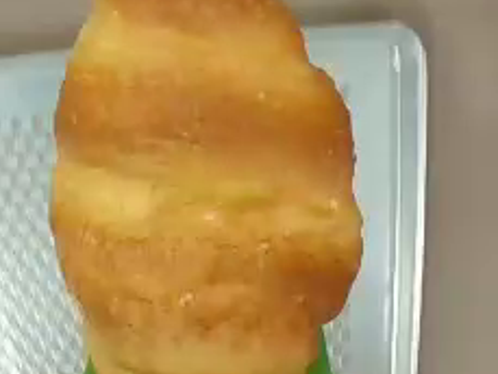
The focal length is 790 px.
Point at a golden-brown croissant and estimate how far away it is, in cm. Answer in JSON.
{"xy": [205, 207], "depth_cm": 10.3}
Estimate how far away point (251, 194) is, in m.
0.104
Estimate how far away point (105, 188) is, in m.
0.105
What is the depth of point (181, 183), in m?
0.103
